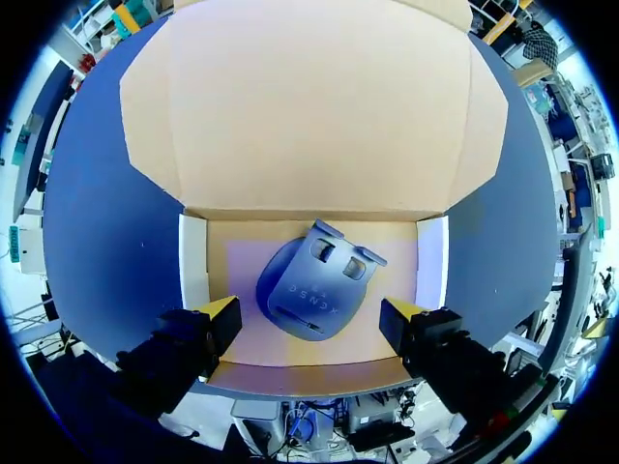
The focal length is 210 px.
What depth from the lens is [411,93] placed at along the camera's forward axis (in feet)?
0.268

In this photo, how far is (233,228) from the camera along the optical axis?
15.6cm

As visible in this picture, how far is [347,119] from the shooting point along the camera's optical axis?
0.091m

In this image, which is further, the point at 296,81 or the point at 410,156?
the point at 410,156

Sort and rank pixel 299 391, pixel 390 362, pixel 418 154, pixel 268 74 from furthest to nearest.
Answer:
pixel 390 362 > pixel 299 391 > pixel 418 154 > pixel 268 74

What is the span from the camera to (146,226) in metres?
0.155

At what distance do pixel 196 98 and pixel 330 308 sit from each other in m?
0.158

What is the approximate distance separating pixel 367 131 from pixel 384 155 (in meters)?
0.016

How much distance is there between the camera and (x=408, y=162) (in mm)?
104

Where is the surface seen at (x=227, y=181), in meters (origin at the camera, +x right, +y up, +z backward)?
(-0.048, 0.026, -0.108)

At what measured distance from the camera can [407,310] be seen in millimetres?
76

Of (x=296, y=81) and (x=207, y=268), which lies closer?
(x=296, y=81)

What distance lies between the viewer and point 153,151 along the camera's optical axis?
0.090m

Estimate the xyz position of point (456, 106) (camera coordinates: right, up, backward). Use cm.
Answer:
(8.6, 7.1, -8.2)

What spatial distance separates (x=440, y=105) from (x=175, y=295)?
0.826 ft

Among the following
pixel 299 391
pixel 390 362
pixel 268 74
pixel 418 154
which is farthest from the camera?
pixel 390 362

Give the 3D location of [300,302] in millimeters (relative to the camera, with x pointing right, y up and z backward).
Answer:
(-8, -54, -139)

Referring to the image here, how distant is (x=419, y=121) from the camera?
90 mm

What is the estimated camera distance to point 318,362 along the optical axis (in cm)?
15.6

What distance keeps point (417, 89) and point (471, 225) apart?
165 mm

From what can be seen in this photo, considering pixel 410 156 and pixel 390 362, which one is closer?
pixel 410 156

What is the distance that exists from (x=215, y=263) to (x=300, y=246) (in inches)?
2.89

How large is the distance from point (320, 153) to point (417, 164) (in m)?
0.057
